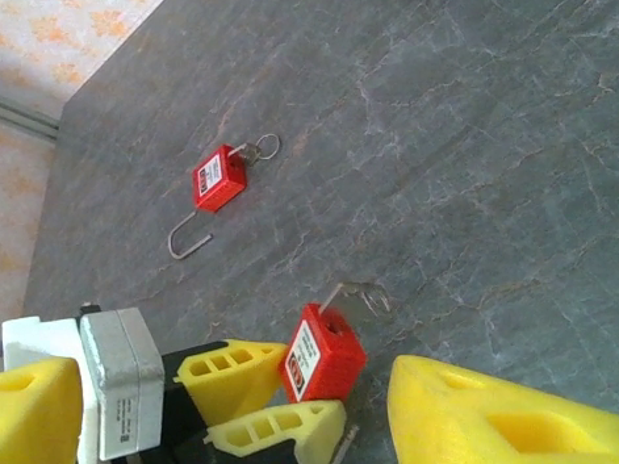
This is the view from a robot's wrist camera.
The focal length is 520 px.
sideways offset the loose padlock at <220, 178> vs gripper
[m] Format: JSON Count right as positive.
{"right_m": -0.012}
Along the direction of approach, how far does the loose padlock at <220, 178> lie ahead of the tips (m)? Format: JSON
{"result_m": 0.304}
